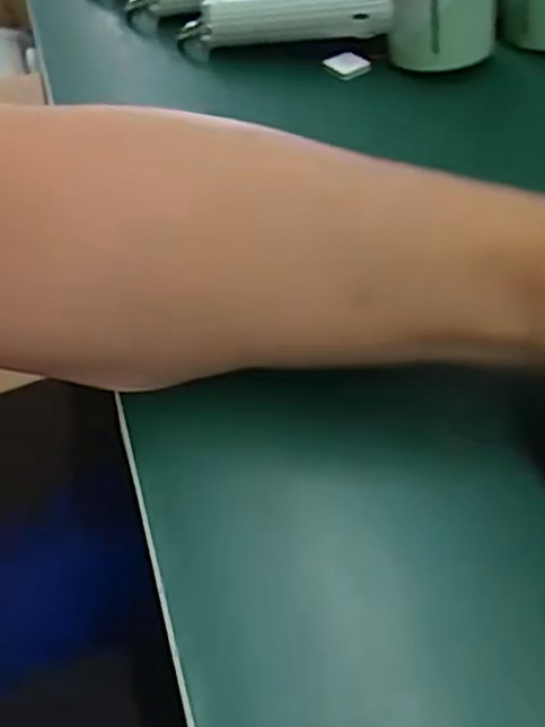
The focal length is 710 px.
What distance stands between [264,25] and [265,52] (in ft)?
0.057

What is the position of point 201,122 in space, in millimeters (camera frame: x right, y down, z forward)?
(-24, -81, 242)

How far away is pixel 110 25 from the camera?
20.60 inches

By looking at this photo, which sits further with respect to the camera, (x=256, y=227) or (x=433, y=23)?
(x=433, y=23)

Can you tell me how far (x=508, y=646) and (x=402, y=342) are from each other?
11.9cm

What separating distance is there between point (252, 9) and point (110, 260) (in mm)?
275

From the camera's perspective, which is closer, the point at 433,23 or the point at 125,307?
the point at 125,307

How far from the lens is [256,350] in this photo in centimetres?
25.2

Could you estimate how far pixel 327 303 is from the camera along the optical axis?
0.767 ft

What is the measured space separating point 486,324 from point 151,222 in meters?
0.115

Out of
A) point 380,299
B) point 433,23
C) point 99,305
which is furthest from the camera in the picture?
point 433,23

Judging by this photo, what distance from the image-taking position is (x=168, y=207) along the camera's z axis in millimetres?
242

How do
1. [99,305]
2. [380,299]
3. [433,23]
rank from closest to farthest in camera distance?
1. [380,299]
2. [99,305]
3. [433,23]

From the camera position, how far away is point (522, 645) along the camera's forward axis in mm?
250

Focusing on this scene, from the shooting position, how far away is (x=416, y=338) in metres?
0.231

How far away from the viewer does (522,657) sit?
0.817 ft

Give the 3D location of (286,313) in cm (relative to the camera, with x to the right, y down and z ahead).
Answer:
(0.5, -1.7, 24.1)

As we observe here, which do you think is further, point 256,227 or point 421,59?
point 421,59

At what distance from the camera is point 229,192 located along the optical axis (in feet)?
0.775

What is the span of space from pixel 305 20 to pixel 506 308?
28.8cm

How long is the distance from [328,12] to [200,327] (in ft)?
0.856

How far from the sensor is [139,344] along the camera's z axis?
10.01 inches

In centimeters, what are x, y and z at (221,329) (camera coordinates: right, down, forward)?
(-1.7, -1.2, 24.8)
